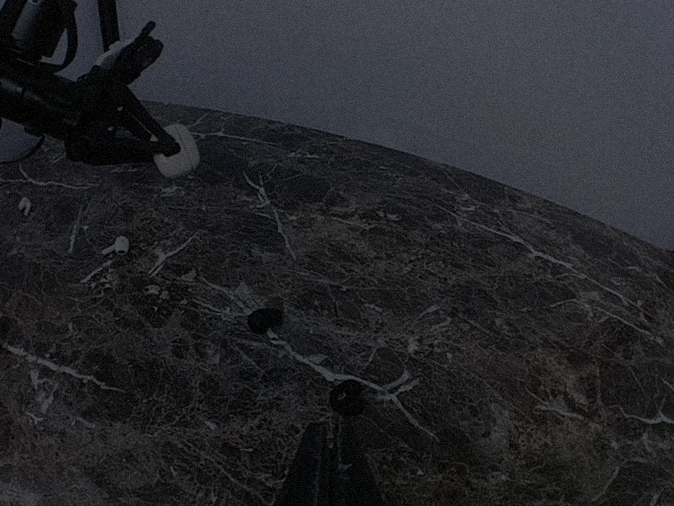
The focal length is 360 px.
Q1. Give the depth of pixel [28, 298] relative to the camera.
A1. 0.264 meters.

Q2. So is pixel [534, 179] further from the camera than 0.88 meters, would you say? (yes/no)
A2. No.

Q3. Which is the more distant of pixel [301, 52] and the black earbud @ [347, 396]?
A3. Pixel [301, 52].

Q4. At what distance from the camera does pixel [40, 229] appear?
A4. 0.336 meters.

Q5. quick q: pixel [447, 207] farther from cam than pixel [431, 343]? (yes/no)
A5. Yes.

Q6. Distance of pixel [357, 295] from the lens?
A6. 0.305 meters.

